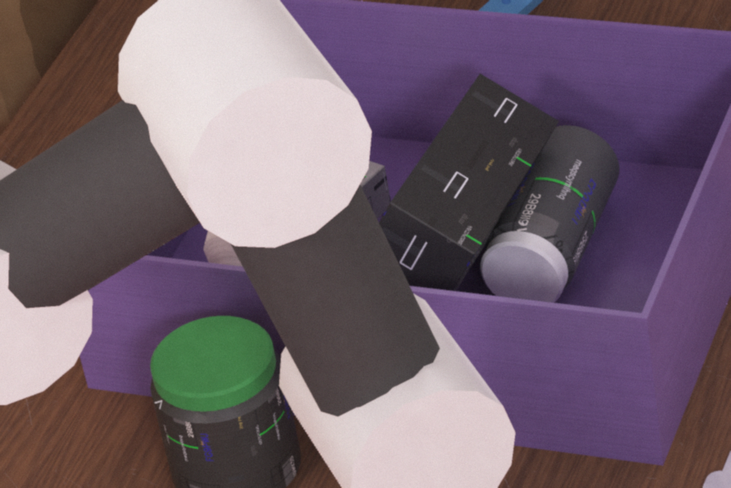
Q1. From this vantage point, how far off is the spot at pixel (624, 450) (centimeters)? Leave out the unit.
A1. 188

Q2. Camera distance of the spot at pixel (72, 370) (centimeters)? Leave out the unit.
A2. 203

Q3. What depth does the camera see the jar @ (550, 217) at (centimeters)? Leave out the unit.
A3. 199

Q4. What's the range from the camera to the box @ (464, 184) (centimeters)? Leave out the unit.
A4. 193

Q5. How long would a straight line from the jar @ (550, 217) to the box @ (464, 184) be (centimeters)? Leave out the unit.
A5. 8

